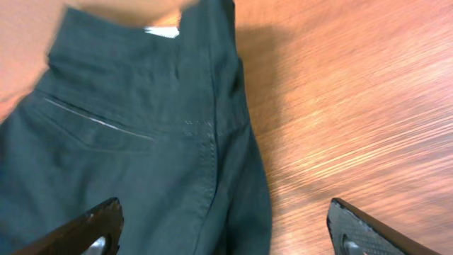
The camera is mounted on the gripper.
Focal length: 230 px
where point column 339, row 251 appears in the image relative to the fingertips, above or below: Below.
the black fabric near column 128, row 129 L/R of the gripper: Left.
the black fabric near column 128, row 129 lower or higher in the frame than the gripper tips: Higher.
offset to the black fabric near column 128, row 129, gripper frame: Left 0.108 m / down 0.040 m / forward 0.154 m.
